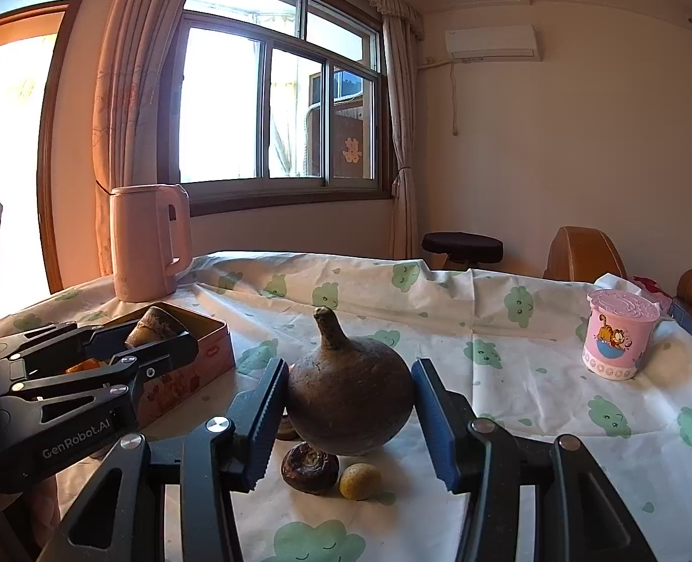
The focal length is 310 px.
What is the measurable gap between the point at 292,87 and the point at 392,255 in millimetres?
1509

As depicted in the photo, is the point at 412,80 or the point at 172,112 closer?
the point at 172,112

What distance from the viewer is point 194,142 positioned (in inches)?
48.19

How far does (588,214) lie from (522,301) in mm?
2120

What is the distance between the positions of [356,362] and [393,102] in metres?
2.461

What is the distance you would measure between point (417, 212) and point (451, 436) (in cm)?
259.4

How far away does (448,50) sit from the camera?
1.921m

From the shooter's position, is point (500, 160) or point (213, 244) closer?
point (213, 244)

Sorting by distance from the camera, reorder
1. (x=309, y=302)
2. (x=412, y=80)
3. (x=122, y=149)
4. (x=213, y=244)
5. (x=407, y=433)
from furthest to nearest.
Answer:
(x=412, y=80), (x=213, y=244), (x=122, y=149), (x=309, y=302), (x=407, y=433)

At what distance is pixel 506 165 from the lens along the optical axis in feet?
6.709

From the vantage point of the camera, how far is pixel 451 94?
2.150 meters

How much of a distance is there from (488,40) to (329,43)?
4.178ft

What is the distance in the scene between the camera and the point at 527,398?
23.9 cm

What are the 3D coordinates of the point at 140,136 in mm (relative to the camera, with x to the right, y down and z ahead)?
(-781, -554, 879)

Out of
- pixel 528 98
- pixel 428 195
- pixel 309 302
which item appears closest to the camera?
pixel 309 302

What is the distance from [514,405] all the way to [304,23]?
2.169 metres

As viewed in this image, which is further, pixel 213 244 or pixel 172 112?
pixel 213 244

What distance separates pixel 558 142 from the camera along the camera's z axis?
1.723 metres

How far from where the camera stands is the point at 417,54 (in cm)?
215.8

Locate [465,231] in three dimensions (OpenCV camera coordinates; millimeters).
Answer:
(992, -414, 2400)

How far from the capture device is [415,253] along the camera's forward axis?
8.181ft

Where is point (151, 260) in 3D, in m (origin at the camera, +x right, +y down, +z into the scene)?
(-0.356, -0.039, 0.481)

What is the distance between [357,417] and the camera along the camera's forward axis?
9.2 centimetres
